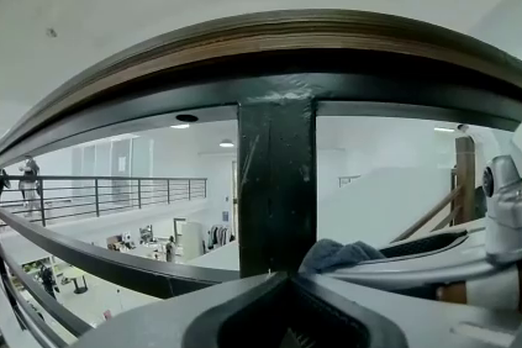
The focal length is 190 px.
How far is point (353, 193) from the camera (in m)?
1.56
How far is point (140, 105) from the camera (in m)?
0.14
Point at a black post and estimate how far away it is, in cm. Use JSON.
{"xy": [275, 186], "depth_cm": 12.3}
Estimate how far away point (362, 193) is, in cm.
155.7
